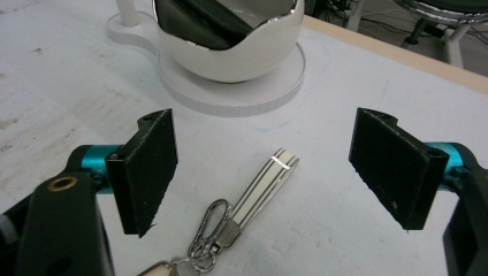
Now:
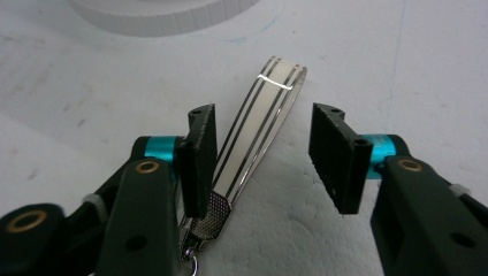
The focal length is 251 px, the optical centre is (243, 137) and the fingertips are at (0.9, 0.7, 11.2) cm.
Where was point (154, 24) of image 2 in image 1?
[213, 109]
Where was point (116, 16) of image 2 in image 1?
[191, 98]
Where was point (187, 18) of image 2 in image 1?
[234, 110]
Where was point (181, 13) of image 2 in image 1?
[232, 107]
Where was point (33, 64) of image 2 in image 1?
[132, 115]
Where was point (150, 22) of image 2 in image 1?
[211, 107]
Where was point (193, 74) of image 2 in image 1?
[231, 145]
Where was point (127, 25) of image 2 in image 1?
[195, 105]
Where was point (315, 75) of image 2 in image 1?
[306, 163]
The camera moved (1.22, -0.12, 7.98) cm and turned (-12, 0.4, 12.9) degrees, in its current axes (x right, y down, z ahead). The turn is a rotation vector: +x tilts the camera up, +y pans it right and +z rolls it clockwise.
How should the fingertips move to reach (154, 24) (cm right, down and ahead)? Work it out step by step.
In image 1: (213, 109)
Lens distortion: small
Corrected for the turn = (213, 109) rotated by (12, -0.4, -12.9) degrees = (198, 62)
Disparity in x = 198 - 154 = 44 px
Pixels from centre = 198 - 243 = -45 px
Depth = (focal length × move right - pixels from centre × move ahead) / disparity = (251 × 1.22 - (-45) × 7.98) / 44 = (306.22 - (-359.1)) / 44 = 665.32 / 44 = 15.1 cm
Right of the camera = (x - centre x) × depth / focal length = (154 - 243) × 15.1 / 251 = -5.4 cm
Down from the camera = (y - centre y) × depth / focal length = (24 - 137) × 15.1 / 251 = -6.8 cm
Offset = (right, down, depth) - fingertips = (-5.4, -6.8, 15.1) - (0.9, 0.7, 11.2) = (-6.3, -7.5, 3.9) cm
Would the fingertips close on that exact spot? no
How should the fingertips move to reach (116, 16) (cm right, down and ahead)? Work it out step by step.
In image 1: (191, 98)
Lens distortion: small
Corrected for the turn = (191, 98) rotated by (12, -0.4, -12.9) degrees = (173, 56)
Disparity in x = 173 - 116 = 57 px
Pixels from centre = 173 - 243 = -70 px
Depth = (focal length × move right - pixels from centre × move ahead) / disparity = (251 × 1.22 - (-70) × 7.98) / 57 = (306.22 - (-558.6)) / 57 = 864.82 / 57 = 15.2 cm
Right of the camera = (x - centre x) × depth / focal length = (116 - 243) × 15.2 / 251 = -7.7 cm
Down from the camera = (y - centre y) × depth / focal length = (16 - 137) × 15.2 / 251 = -7.3 cm
Offset = (right, down, depth) - fingertips = (-7.7, -7.3, 15.2) - (0.9, 0.7, 11.2) = (-8.6, -8.0, 4.0) cm
Would the fingertips close on that exact spot? no
